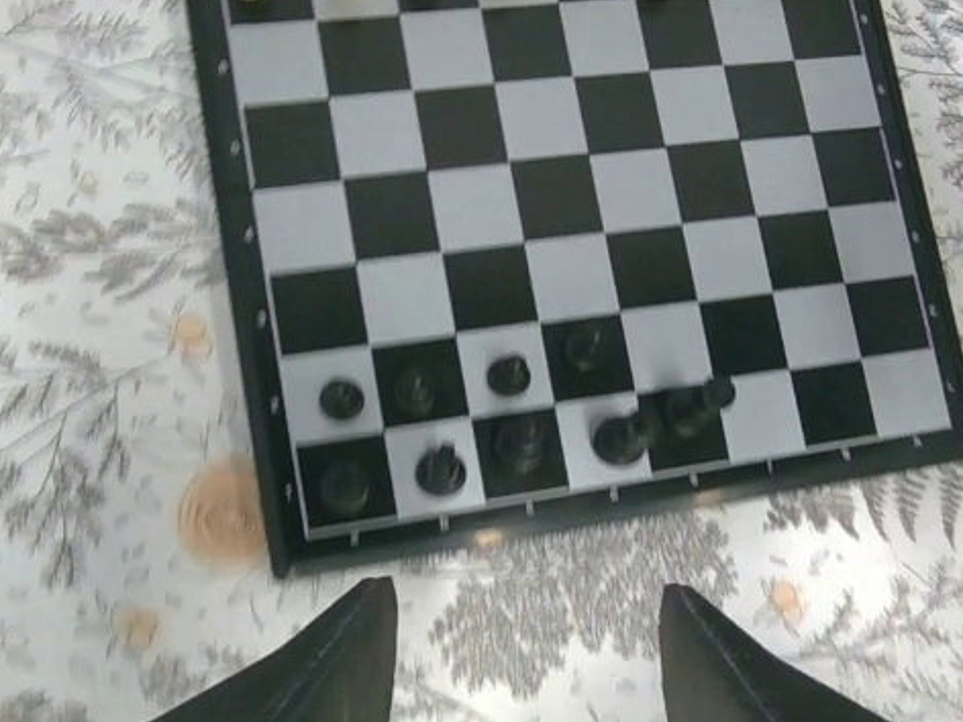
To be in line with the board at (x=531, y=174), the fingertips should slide 0.004 m left.
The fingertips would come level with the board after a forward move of 0.227 m.
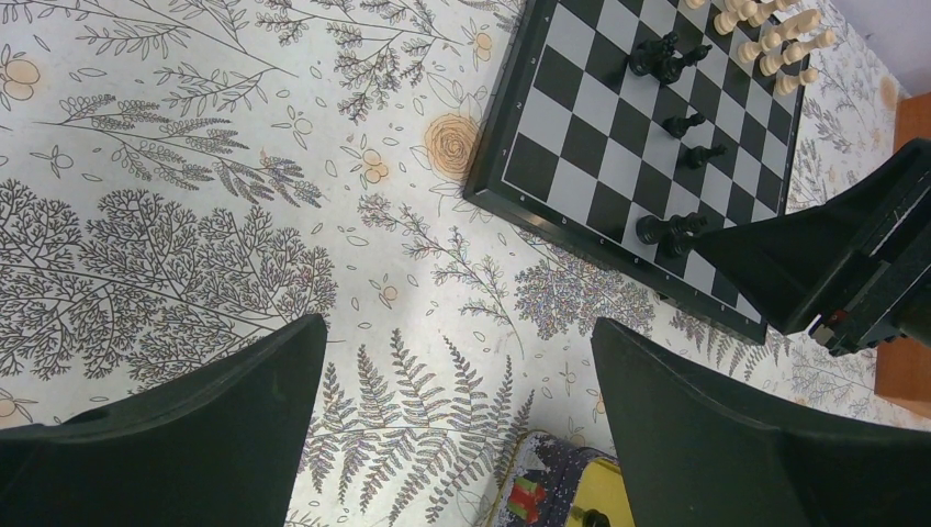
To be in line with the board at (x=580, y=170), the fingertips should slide 0.072 m right.
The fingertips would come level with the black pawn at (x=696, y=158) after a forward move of 0.198 m.
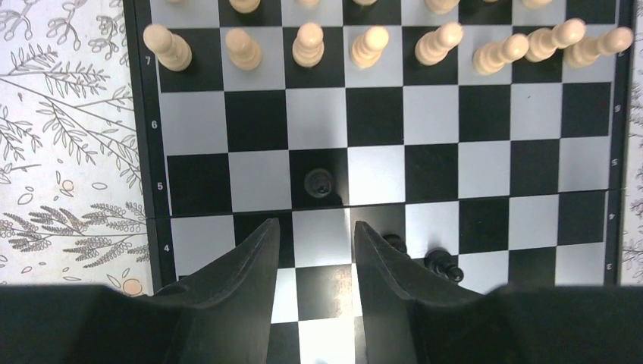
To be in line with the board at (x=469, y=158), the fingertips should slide 0.085 m right.
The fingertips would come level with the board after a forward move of 0.049 m.
